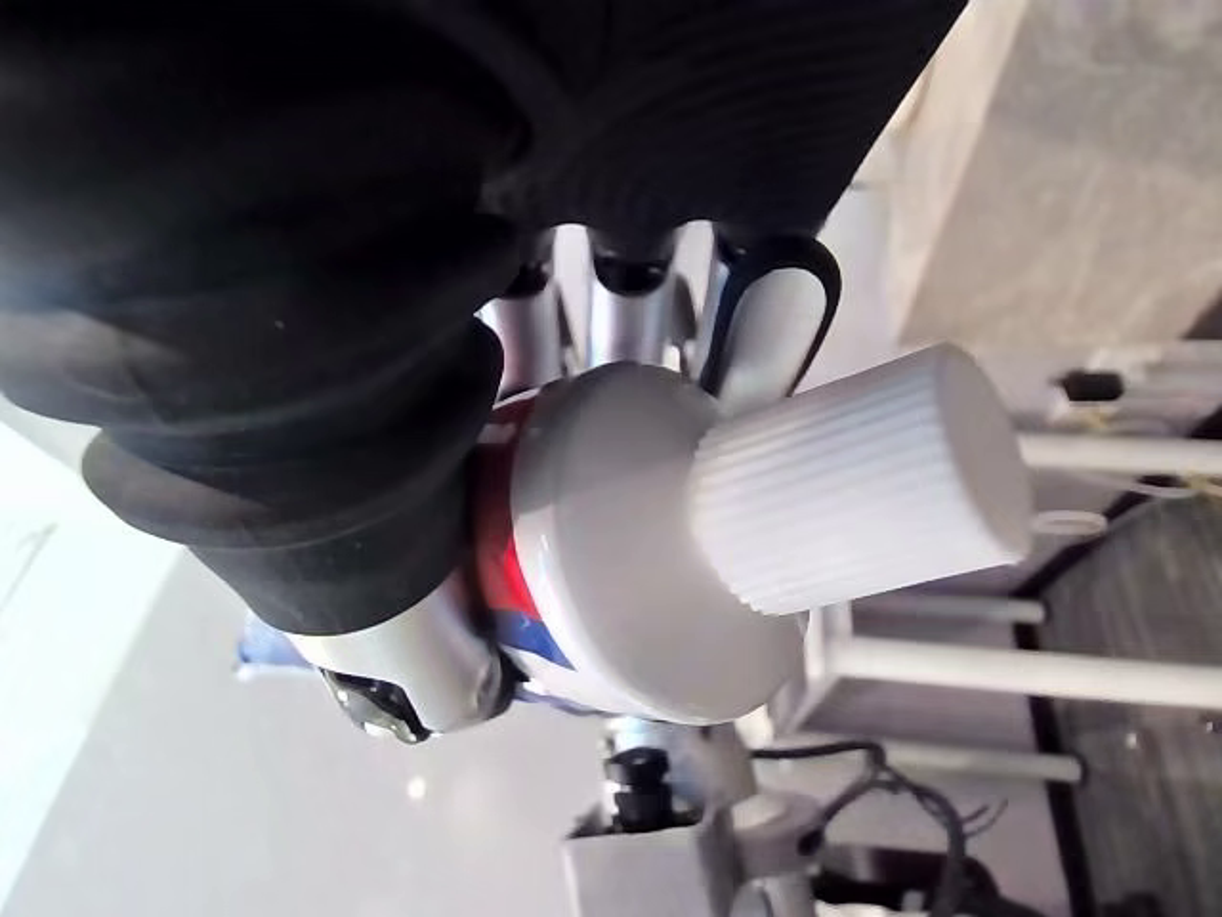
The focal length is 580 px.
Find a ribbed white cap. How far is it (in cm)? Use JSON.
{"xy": [858, 505], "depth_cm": 6.9}
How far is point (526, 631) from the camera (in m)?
0.084
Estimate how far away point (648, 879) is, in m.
0.169
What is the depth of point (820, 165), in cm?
7.3
